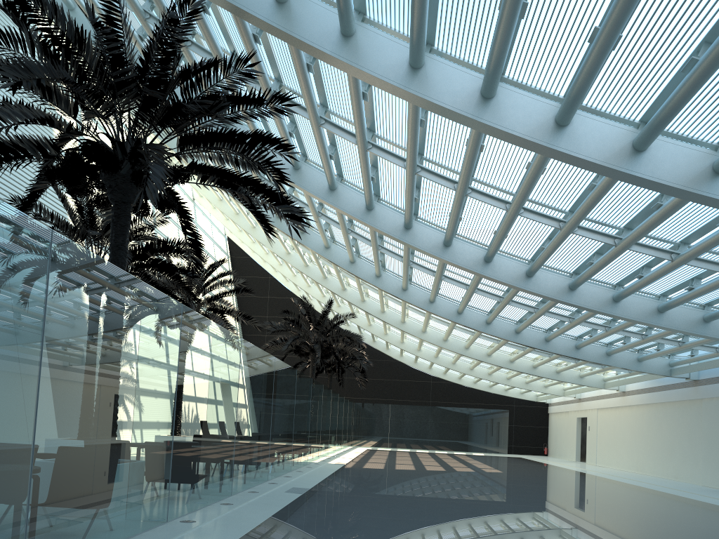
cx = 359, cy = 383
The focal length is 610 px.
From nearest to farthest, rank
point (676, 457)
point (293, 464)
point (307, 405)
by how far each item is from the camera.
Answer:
point (293, 464)
point (307, 405)
point (676, 457)

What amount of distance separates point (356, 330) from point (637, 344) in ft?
75.0

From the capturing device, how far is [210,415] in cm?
879

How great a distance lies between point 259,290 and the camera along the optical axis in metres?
39.2

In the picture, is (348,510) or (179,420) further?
(348,510)

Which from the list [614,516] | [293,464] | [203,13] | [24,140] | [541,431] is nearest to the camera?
[24,140]

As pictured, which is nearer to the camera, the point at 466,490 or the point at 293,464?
the point at 466,490

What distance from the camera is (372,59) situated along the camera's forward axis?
7.55 meters

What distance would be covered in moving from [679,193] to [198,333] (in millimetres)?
6221

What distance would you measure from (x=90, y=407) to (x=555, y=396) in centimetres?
3021

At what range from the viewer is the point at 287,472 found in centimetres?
1527

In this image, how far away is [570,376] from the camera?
82.2ft

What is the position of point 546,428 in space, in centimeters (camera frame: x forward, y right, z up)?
(3741, 1144, -276)

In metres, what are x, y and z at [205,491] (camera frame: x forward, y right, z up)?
(8.73, -2.20, -1.54)

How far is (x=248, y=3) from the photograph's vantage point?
7.71 metres

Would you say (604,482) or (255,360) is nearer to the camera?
(255,360)

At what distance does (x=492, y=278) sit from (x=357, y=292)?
1292 centimetres

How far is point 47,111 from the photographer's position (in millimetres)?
18370

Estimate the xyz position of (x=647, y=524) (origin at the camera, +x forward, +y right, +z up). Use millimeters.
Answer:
(9608, 4513, -2218)

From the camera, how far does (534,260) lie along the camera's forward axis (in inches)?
525

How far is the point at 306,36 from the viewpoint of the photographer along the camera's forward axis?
25.0 ft

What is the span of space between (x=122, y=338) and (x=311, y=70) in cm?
573

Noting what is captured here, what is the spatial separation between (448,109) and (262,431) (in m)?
7.10
